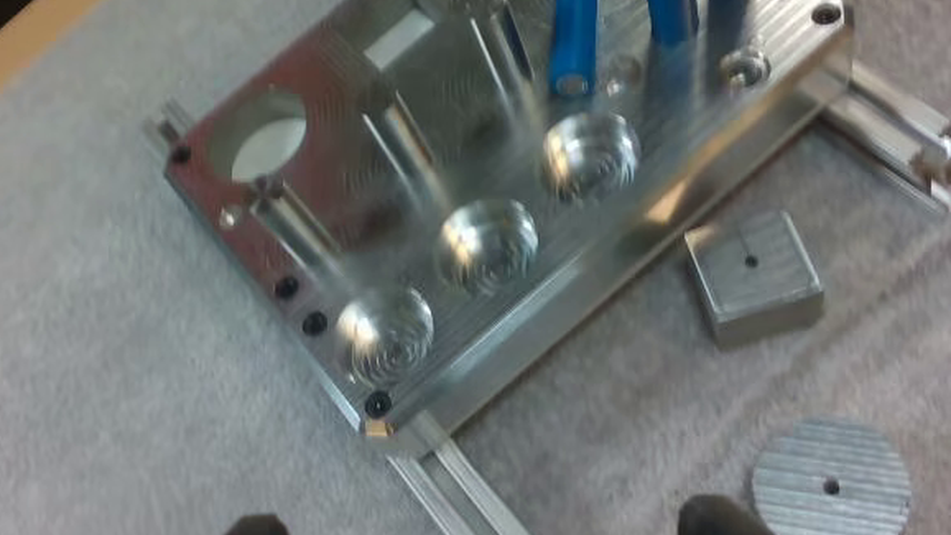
If only the left half of the picture were blacked out, would the square block at 756,272 be mostly blacked out too?
Options: no | yes
no

If this photo were flipped top to bottom, would the long blue cylinder at 573,55 appear to the right or left of the ridged round disc at 831,483?
Options: left | right
left

If the square block at 756,272 were moved slightly leftward in the frame, would it get farther from the long blue cylinder at 573,55 in the image?
Options: yes | no
no

With columns numbered from the right edge, is the column shift that would bring the ridged round disc at 831,483 to the centre negative or positive?
Options: positive | negative
positive

